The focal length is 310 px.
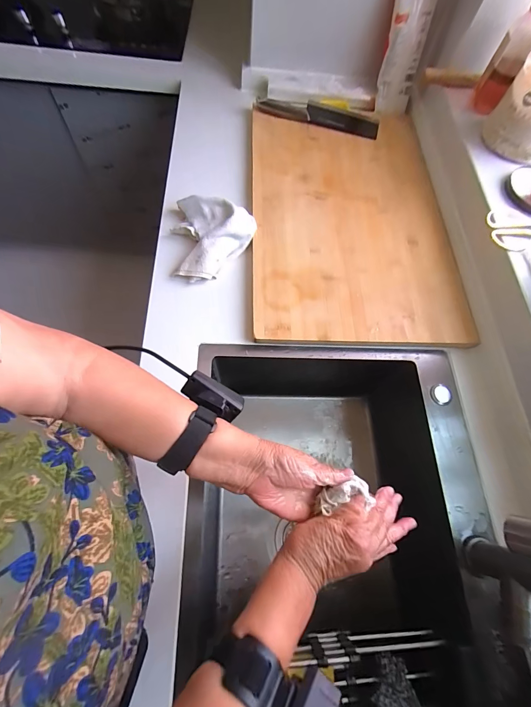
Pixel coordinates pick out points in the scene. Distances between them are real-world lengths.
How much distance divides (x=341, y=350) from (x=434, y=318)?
181 mm

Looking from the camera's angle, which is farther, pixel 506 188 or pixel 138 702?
pixel 506 188

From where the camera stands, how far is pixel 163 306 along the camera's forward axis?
55.8 centimetres

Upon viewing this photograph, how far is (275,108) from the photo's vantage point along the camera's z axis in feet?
2.482

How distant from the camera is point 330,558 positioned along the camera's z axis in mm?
304

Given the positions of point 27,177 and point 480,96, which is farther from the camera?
point 27,177

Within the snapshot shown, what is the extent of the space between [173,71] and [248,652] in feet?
3.855

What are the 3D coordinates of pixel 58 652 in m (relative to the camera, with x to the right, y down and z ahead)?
(-0.110, 0.159, 0.166)

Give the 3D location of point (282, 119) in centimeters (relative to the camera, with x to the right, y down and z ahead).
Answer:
(4.2, -56.0, 74.6)

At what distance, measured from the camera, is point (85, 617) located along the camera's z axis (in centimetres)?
18.2

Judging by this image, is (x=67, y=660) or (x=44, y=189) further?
(x=44, y=189)

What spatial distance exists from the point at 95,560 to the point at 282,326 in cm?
40.4

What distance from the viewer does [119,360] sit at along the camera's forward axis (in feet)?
1.017

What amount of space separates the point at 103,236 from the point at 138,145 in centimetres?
41.3

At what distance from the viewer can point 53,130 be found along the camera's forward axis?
962 millimetres

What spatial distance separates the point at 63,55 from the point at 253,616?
126.6cm

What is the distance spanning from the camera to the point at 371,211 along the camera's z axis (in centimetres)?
64.1

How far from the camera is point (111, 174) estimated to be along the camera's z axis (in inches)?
42.86

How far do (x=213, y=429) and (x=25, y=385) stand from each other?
0.159 m

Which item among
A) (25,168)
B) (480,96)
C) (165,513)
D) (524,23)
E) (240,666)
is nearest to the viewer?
(240,666)

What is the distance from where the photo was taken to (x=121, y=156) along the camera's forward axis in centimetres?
104.0

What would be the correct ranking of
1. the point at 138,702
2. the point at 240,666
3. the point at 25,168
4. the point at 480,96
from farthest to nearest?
the point at 25,168
the point at 480,96
the point at 138,702
the point at 240,666

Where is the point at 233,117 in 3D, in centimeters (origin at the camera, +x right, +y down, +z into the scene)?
(-8.4, -62.2, 82.4)
